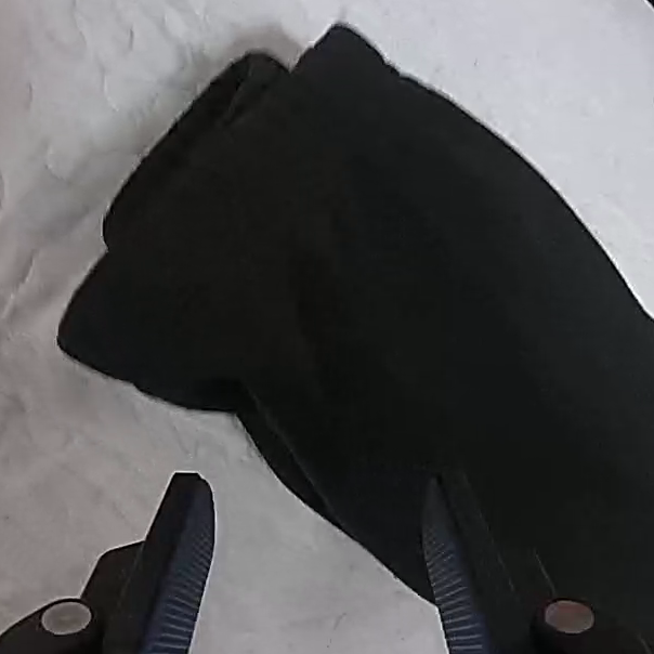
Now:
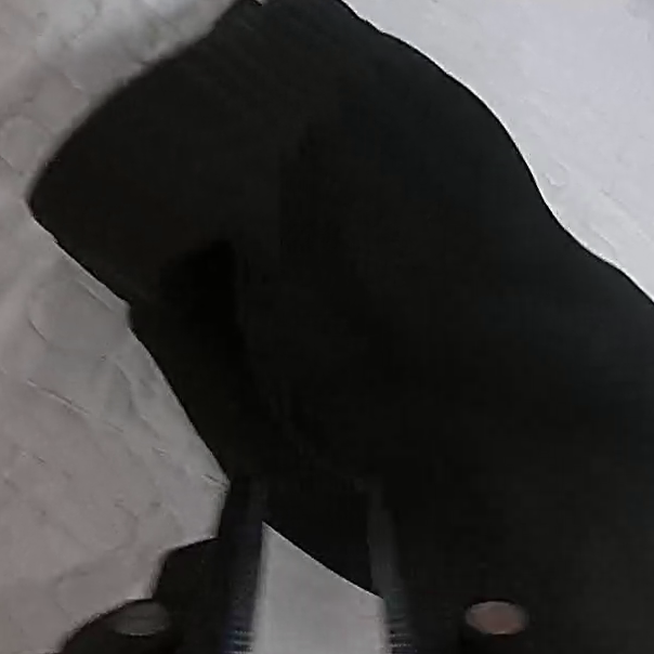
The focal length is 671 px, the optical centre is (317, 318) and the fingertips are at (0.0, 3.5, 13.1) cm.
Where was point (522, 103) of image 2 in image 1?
[520, 114]
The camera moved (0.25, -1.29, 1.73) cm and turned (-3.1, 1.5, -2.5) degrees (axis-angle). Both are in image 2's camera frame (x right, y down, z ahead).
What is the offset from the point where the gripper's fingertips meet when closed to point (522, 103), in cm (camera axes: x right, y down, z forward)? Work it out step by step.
In image 1: (520, 114)
Lens distortion: too large to triangulate
Estimated depth ≈ 26.5 cm
Right of the camera ≈ 8.7 cm
Down from the camera ≈ -9.1 cm
From the fingertips = (right, down, depth) - fingertips = (8.7, -9.1, 26.5) - (0.0, 3.5, 13.1) = (8.7, -12.6, 13.4) cm
Would the fingertips close on that exact spot? no
